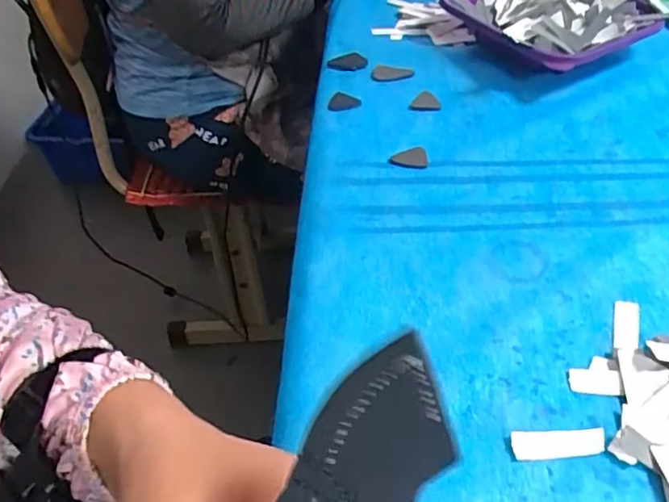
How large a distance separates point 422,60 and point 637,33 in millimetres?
178

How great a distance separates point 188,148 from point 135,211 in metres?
0.59

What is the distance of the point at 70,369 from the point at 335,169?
0.23 m

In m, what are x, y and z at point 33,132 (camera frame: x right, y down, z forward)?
(-0.571, -0.225, 1.128)

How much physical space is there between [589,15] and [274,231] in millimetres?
923

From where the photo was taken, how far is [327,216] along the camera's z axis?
0.39 m

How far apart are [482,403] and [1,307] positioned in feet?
0.83

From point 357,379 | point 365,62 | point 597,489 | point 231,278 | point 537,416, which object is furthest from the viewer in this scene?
point 231,278

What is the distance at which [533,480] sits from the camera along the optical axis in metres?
0.27

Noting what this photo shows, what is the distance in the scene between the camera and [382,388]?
15.2 cm

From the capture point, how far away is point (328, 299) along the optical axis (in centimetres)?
33.6

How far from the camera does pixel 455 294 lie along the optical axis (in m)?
0.34

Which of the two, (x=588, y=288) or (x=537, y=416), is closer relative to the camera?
(x=537, y=416)

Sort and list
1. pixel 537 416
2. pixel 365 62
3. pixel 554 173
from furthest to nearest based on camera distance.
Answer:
pixel 365 62
pixel 554 173
pixel 537 416

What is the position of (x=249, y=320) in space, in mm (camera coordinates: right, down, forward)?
(-155, 127, 1062)

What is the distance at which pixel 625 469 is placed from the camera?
0.26 m

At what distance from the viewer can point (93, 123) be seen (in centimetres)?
77.0

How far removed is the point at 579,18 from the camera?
43.0 centimetres

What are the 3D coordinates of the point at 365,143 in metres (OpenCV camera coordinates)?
(0.024, -0.084, 0.442)

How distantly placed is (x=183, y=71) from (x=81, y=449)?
0.51 m

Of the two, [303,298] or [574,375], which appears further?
[303,298]

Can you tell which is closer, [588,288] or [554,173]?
[588,288]

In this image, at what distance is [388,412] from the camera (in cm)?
14.9
